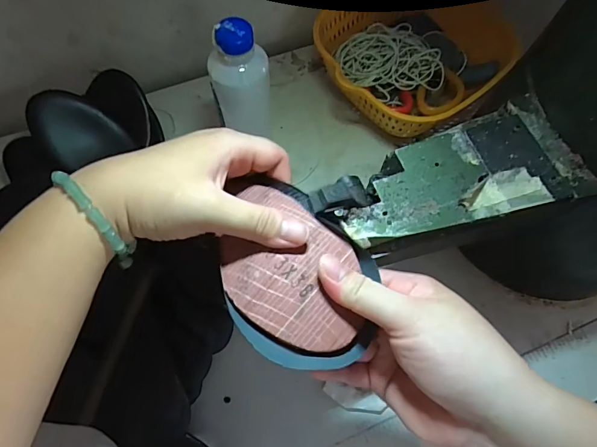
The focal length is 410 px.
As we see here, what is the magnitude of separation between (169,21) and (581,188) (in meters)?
0.453

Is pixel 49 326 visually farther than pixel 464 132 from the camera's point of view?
No

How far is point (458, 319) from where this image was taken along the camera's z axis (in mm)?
205

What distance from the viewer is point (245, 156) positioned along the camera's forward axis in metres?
0.255

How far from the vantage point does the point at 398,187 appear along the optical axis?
10.78 inches

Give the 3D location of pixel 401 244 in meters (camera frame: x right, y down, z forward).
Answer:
(0.069, 0.014, 0.271)

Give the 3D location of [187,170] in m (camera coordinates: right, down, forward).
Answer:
(-0.061, -0.030, 0.226)

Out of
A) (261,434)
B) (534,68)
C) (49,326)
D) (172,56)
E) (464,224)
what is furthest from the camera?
(172,56)

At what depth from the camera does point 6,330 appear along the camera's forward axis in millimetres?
184

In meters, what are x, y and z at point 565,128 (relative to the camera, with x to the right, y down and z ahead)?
(0.191, -0.068, 0.291)

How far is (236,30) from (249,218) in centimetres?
19.9

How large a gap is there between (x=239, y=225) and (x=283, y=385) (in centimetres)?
23.4

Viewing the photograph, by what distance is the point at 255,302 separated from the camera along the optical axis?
0.766 ft

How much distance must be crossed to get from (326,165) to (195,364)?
26.8cm

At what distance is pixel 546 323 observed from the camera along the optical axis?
42.6cm

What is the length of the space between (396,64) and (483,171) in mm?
244

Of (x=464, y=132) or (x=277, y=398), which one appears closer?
(x=464, y=132)

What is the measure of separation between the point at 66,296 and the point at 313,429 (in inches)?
10.73

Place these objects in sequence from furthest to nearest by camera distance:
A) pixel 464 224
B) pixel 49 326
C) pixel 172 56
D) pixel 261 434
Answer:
pixel 172 56, pixel 261 434, pixel 464 224, pixel 49 326

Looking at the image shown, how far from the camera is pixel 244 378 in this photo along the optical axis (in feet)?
1.313

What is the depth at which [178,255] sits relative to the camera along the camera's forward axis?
369 millimetres

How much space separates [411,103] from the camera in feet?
1.471

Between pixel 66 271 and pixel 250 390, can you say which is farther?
pixel 250 390
